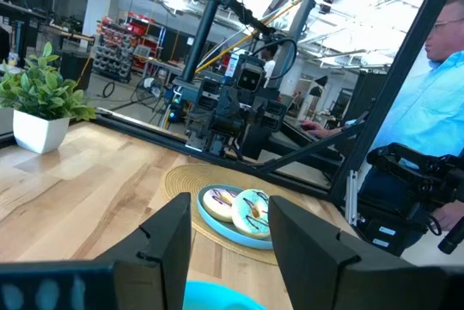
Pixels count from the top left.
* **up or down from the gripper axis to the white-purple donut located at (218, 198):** down
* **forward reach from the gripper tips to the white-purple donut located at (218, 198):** 30 centimeters
